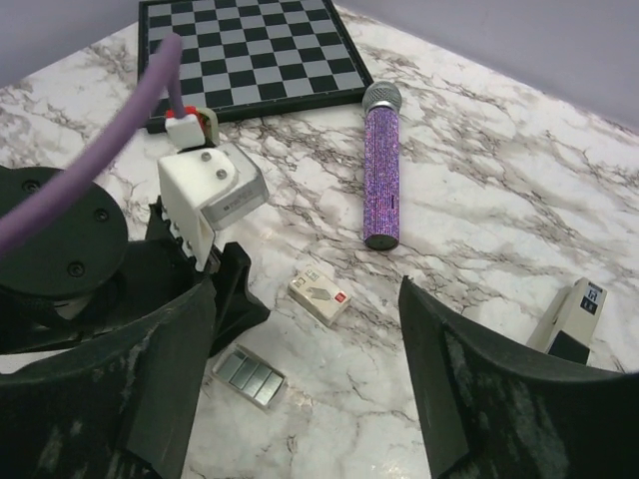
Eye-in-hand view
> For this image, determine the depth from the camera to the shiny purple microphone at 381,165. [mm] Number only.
430
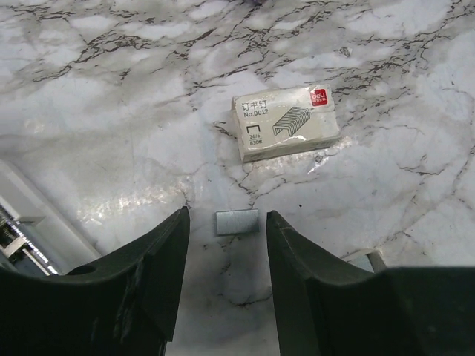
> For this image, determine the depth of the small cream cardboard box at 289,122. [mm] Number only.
152
